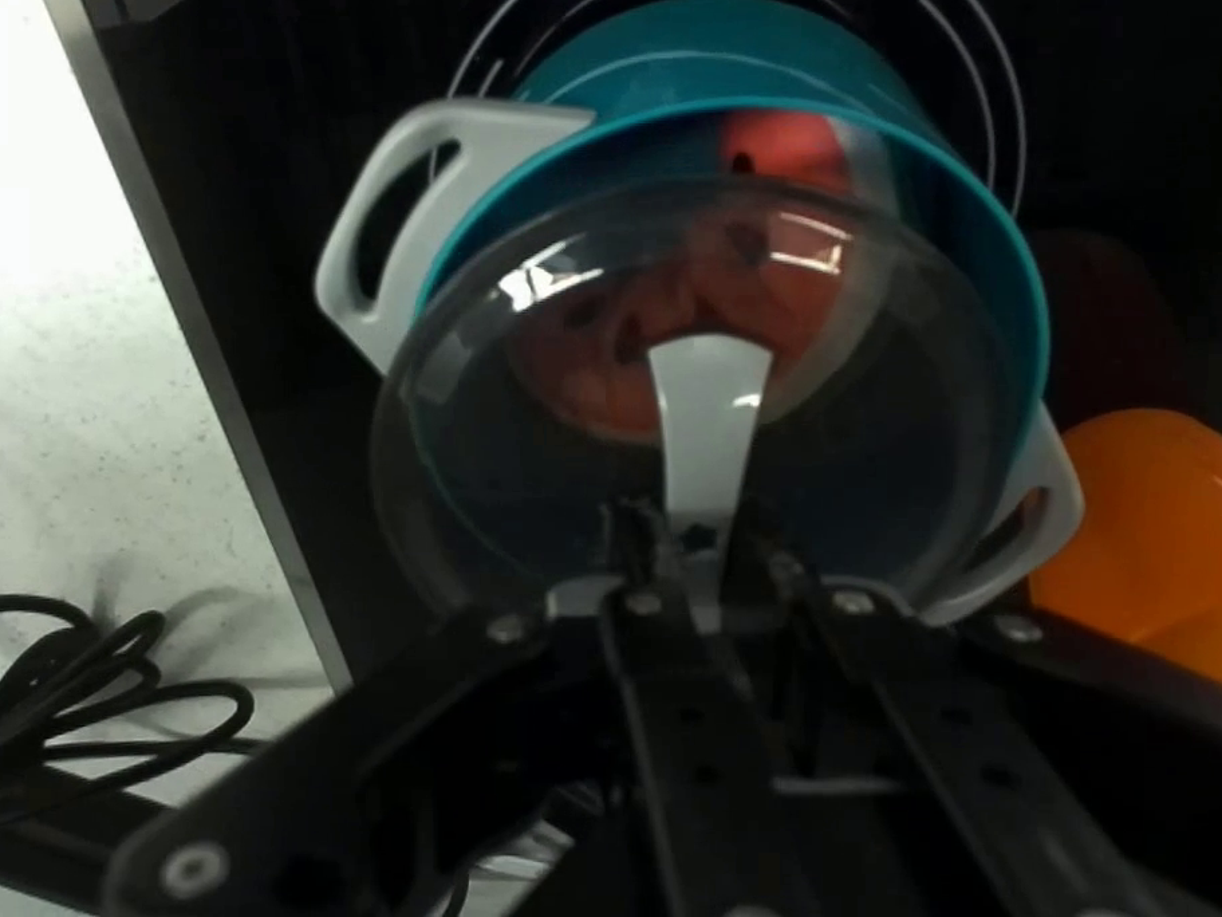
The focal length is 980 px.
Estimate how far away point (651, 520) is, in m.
0.15
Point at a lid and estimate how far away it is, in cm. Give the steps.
Location: (712, 342)
Edges: (381, 393), (1017, 387)
Span in the image = √((1017 − 381)² + (393 − 387)²) = 636 px
Actual span ≈ 10.5 cm
Distance = focal length × actual span / span in the image = 980 × 10.5 / 636 = 16.2 cm
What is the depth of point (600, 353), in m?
0.16
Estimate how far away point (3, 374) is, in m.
0.30
